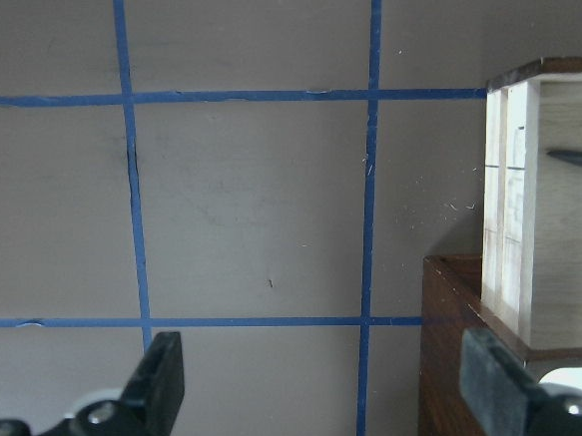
How far into the scene is the surface at column 188, row 320, counting from the camera?
=> 50.5 centimetres
Which of the surface at column 453, row 345 or the surface at column 370, row 270 is the shorter distance from the camera?
=> the surface at column 453, row 345
For the log: distance between the surface at column 86, row 75 and the surface at column 140, row 95?
=> 5.4 centimetres
depth of the surface at column 540, row 231
=> 35.4 centimetres
does the surface at column 140, row 95 exceed 100 centimetres in distance from the camera
(yes/no)
=> no
